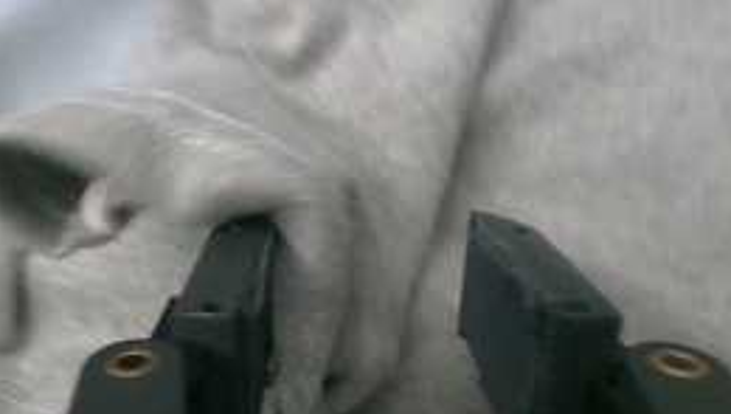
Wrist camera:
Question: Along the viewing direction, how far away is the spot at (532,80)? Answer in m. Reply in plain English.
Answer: The camera is separated from the spot at (532,80) by 0.161 metres.

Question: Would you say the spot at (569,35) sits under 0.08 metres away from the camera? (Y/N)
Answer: N.

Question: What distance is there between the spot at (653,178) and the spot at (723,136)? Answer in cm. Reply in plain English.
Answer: The distance of the spot at (653,178) from the spot at (723,136) is about 1.7 centimetres.

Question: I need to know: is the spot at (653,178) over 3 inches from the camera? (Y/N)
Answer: Y.

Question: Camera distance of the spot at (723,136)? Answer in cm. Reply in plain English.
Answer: The range from the camera to the spot at (723,136) is 13.9 centimetres.

